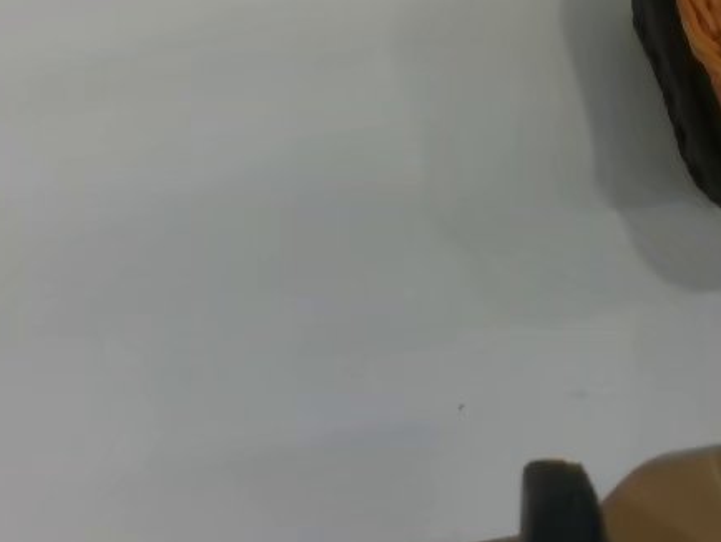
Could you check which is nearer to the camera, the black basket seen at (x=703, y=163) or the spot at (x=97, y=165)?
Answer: The black basket seen at (x=703, y=163)
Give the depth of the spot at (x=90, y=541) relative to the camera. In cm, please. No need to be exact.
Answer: Approx. 49 centimeters
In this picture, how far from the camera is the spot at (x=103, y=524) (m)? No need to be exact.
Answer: Approx. 0.49 meters
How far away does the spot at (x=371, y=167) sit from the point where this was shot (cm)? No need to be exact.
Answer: Approx. 55 centimeters
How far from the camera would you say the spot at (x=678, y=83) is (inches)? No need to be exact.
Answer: Approx. 18 inches
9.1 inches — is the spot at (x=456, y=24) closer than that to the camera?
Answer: No
